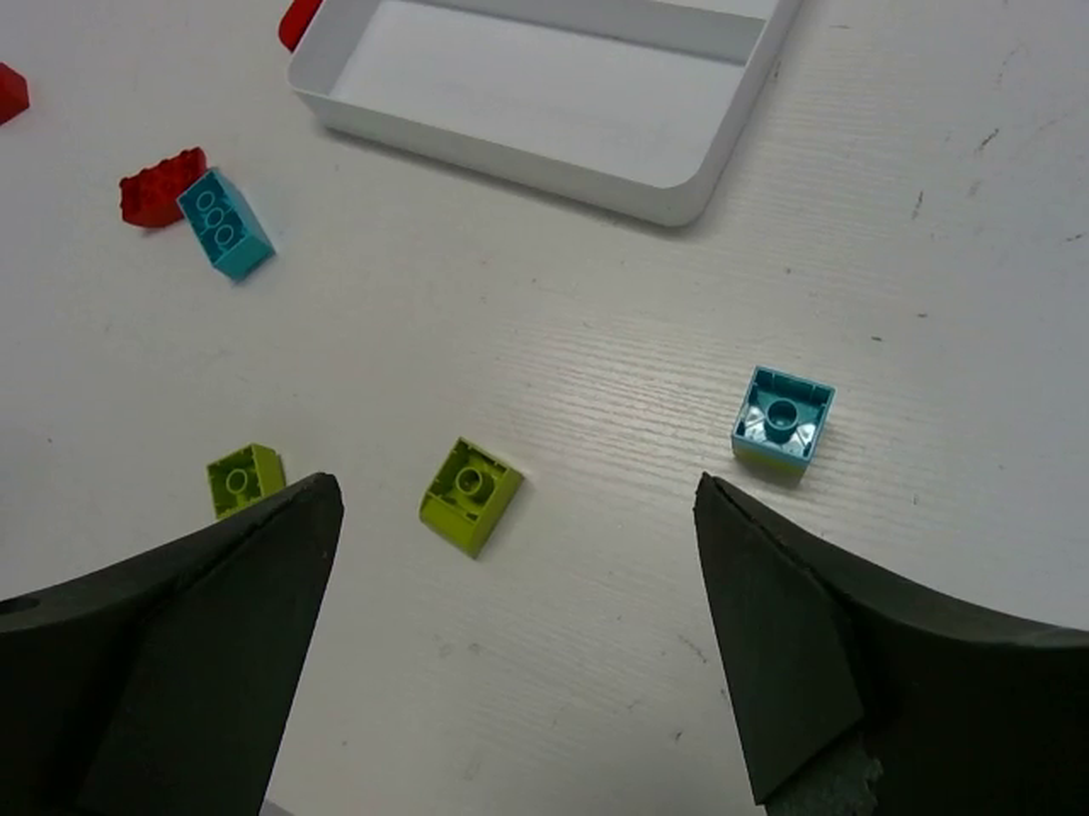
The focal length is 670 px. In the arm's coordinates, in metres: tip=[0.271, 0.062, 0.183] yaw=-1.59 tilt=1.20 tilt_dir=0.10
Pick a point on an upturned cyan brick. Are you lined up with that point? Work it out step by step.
Upturned cyan brick: at (783, 420)
Going straight down, the gripper lands at: (635, 558)
Gap right in the picture ~ 0.068 m
Gap up in the picture ~ 0.052 m
Picture right, in the arm's axes = (cos(yaw), sin(yaw)) = (cos(-1.59), sin(-1.59)) = (-0.019, -1.000)
Picture up, in the arm's axes = (-sin(yaw), cos(yaw)) = (1.000, -0.019)
Move = gap right * picture right + gap up * picture up = 0.068 * (-0.019, -1.000) + 0.052 * (1.000, -0.019) = (0.051, -0.069) m
New position = tip + move = (0.271, 0.062) + (0.051, -0.069) = (0.322, -0.007) m
Length of the move = sqrt(0.051**2 + (-0.069)**2) = 0.086 m
Lined up (within 0.02 m)? 0.086 >= 0.02, so no
